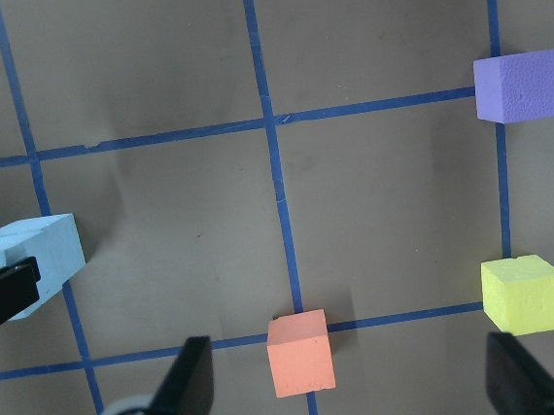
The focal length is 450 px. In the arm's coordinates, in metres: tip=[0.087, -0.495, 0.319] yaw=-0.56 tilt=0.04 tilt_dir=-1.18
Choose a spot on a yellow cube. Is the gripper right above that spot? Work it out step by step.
Yellow cube: pixel (524, 293)
Where the gripper would land: (315, 196)
Gap right in the picture ≈ 0.200 m
Gap up in the picture ≈ -0.094 m
Picture right, in the arm's axes = (cos(yaw), sin(yaw)) = (cos(-0.56), sin(-0.56)) = (0.847, -0.531)
Picture up, in the arm's axes = (-sin(yaw), cos(yaw)) = (0.531, 0.847)
Move = gap right × picture right + gap up × picture up = 0.200 × (0.847, -0.531) + (-0.094) × (0.531, 0.847) = (0.119, -0.186) m
Target = tip + move = (0.087, -0.495) + (0.119, -0.186) = (0.206, -0.681) m
Distance to move = √(0.119² + (-0.186)²) = 0.221 m
Lined up (within 0.02 m)? 0.221 ≥ 0.02, so no
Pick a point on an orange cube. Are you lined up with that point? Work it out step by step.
Orange cube: pixel (302, 351)
Where the gripper would land: (315, 196)
Gap right in the picture ≈ -0.018 m
Gap up in the picture ≈ -0.146 m
Picture right, in the arm's axes = (cos(yaw), sin(yaw)) = (cos(-0.56), sin(-0.56)) = (0.847, -0.531)
Picture up, in the arm's axes = (-sin(yaw), cos(yaw)) = (0.531, 0.847)
Move = gap right × picture right + gap up × picture up = -0.018 × (0.847, -0.531) + (-0.146) × (0.531, 0.847) = (-0.093, -0.114) m
Target = tip + move = (0.087, -0.495) + (-0.093, -0.114) = (-0.006, -0.609) m
Distance to move = √((-0.093)² + (-0.114)²) = 0.147 m
Lined up (within 0.02 m)? 0.147 ≥ 0.02, so no
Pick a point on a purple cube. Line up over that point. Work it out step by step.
Purple cube: pixel (522, 85)
Where the gripper would land: (315, 196)
Gap right in the picture ≈ 0.184 m
Gap up in the picture ≈ 0.106 m
Picture right, in the arm's axes = (cos(yaw), sin(yaw)) = (cos(-0.56), sin(-0.56)) = (0.847, -0.531)
Picture up, in the arm's axes = (-sin(yaw), cos(yaw)) = (0.531, 0.847)
Move = gap right × picture right + gap up × picture up = 0.184 × (0.847, -0.531) + 0.106 × (0.531, 0.847) = (0.212, -0.008) m
Target = tip + move = (0.087, -0.495) + (0.212, -0.008) = (0.299, -0.503) m
Distance to move = √(0.212² + (-0.008)²) = 0.212 m
Lined up already (within 0.02 m)? 0.212 ≥ 0.02, so no
